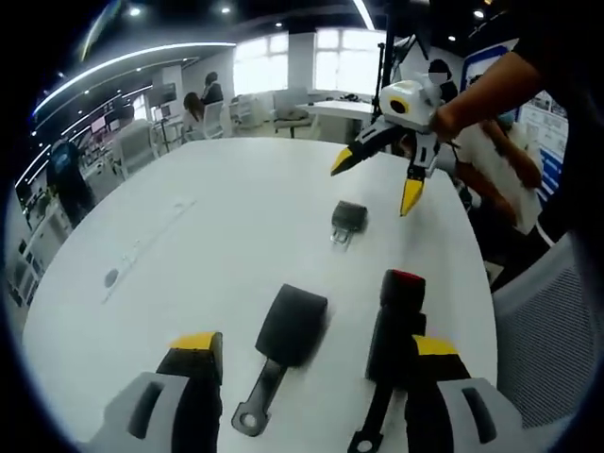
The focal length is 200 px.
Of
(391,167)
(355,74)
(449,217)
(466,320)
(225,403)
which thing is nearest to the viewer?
(225,403)

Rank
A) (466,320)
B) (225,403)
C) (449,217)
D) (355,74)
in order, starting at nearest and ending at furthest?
(225,403)
(466,320)
(449,217)
(355,74)

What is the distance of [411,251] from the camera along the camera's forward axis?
10.86 inches

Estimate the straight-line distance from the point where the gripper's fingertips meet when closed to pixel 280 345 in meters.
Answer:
0.061

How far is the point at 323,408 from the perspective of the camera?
0.135 meters

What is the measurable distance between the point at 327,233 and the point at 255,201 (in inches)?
6.19

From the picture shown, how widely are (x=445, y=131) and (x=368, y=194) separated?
0.667ft

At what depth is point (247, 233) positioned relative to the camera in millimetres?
298

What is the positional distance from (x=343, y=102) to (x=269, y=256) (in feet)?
9.412

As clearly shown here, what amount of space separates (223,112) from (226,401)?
10.149 ft

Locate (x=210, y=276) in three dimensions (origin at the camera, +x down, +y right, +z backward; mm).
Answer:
(41, -130, -238)

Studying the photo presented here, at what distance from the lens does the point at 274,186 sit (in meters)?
0.402

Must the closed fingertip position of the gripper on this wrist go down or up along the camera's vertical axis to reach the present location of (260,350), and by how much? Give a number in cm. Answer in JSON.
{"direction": "down", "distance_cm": 3.8}

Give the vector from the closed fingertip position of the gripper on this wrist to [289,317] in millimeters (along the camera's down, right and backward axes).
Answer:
(8, -23, -59)

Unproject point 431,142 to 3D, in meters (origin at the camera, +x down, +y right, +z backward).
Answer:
(-0.141, 0.166, -0.213)

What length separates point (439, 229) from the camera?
0.316 meters

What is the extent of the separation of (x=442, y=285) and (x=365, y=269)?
0.379 ft

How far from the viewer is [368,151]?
0.856ft

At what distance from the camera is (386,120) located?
245 mm

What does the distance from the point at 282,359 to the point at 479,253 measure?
14.49 inches

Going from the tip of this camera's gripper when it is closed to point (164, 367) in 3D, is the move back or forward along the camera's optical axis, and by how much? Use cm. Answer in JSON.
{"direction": "back", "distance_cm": 5.8}

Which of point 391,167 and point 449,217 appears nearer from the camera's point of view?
point 449,217

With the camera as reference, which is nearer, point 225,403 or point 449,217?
point 225,403

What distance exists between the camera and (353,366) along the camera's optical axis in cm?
16.6

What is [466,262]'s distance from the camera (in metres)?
0.259

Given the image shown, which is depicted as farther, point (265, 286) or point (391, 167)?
point (391, 167)

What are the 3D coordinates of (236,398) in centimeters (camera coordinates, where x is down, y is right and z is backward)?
(14.3, -6.9, -13.6)
